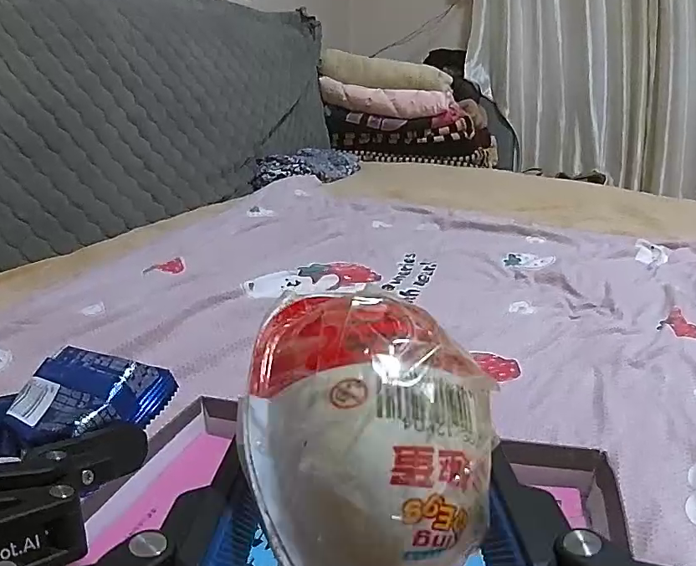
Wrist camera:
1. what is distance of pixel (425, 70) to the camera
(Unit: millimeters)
That's 1851mm.
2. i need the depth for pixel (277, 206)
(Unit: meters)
I'd say 1.005m.
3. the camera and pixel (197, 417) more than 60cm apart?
No.
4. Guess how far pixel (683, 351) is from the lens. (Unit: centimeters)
The camera is 47.0cm from pixel (683, 351).
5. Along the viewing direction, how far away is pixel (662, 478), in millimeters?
It's 303mm away.
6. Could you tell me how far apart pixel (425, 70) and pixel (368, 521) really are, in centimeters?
I'd say 199.3cm.
